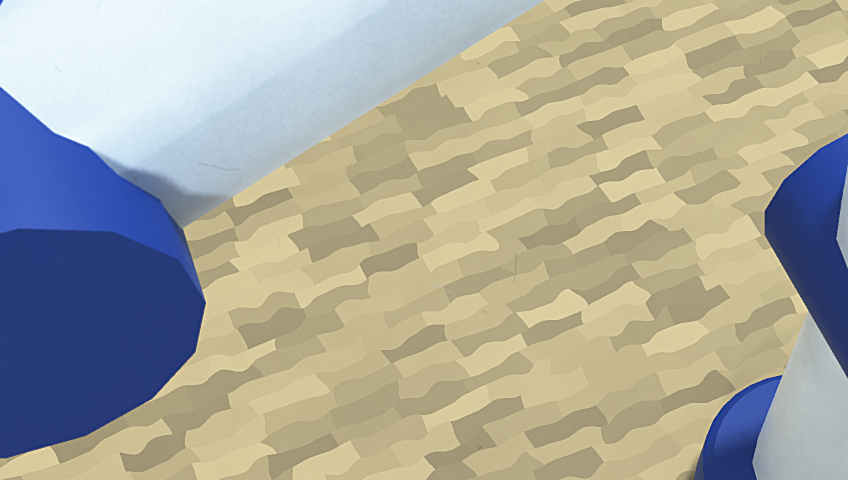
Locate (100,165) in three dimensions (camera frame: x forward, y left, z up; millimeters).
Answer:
(290, 61, 14)

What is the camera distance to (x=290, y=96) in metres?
0.29

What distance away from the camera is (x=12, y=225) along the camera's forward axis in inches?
10.63

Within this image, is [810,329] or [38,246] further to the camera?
[810,329]

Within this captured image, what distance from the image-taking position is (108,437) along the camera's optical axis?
27.89 inches

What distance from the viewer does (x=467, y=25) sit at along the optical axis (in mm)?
298

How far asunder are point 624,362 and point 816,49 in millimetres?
237

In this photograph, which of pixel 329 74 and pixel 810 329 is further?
pixel 810 329

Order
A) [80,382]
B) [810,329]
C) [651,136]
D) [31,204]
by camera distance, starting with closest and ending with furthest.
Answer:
[31,204] < [80,382] < [810,329] < [651,136]

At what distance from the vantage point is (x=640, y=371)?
28.84 inches

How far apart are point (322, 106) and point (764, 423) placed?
16.14 inches

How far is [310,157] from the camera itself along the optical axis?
0.81 m

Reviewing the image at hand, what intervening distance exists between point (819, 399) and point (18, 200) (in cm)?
38.4

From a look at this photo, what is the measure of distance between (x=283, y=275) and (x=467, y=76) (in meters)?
0.16

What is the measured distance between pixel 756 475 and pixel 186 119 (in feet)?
1.42

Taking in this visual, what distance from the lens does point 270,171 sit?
312 millimetres

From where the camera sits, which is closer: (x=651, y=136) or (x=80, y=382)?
(x=80, y=382)

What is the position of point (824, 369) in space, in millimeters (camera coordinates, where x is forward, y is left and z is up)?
(569, -148, -48)

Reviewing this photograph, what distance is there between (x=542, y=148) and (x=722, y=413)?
19.3 cm

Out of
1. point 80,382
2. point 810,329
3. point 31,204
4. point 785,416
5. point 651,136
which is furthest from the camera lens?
point 651,136

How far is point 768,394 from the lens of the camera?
0.69m

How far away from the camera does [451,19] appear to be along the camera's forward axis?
294mm

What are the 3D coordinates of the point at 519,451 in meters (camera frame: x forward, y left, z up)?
(0.707, -0.044, -0.097)
